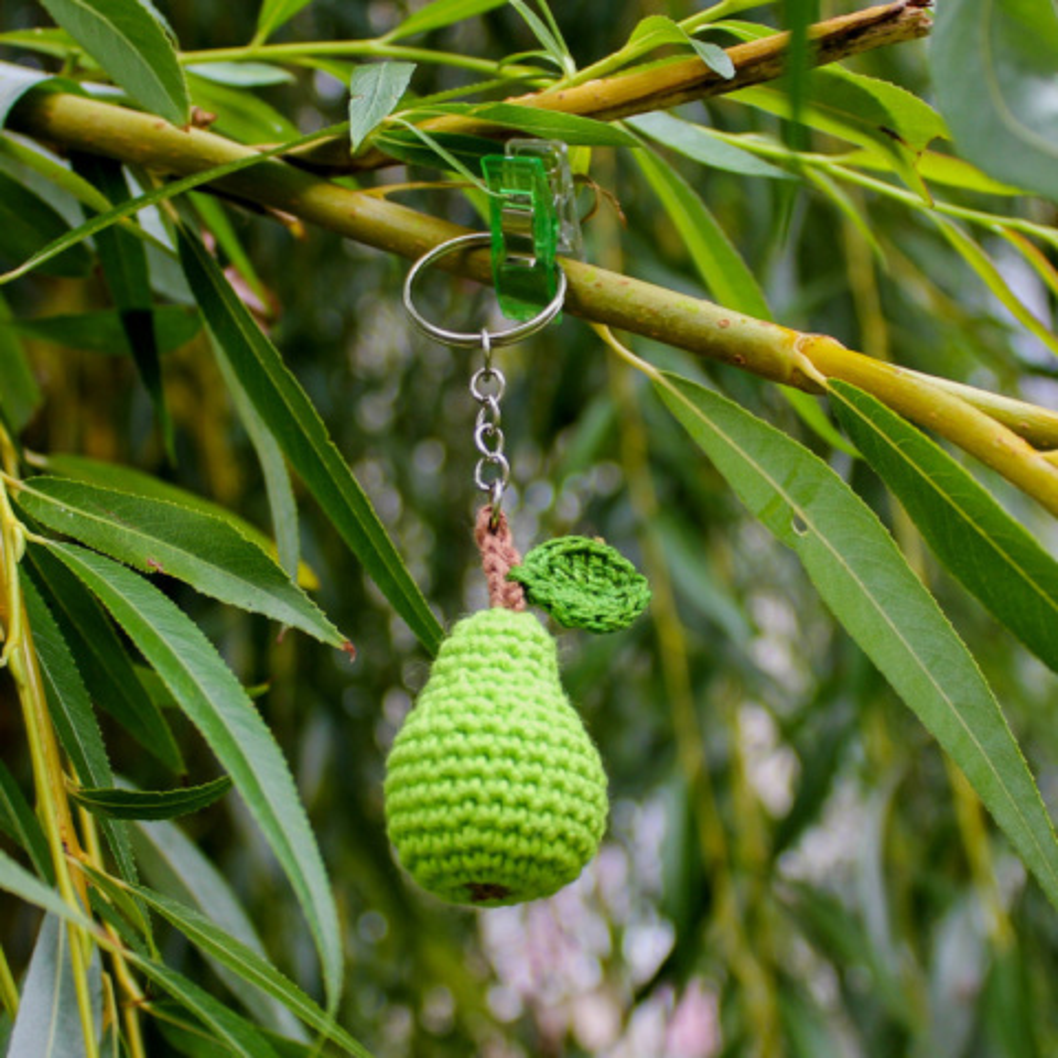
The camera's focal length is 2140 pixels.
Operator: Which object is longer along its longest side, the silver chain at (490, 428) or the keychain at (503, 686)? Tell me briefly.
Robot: The keychain.
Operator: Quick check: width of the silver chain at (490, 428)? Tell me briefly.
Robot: Around 0.4cm across.
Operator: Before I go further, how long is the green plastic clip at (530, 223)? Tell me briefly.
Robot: It measures roughly 2.8cm.
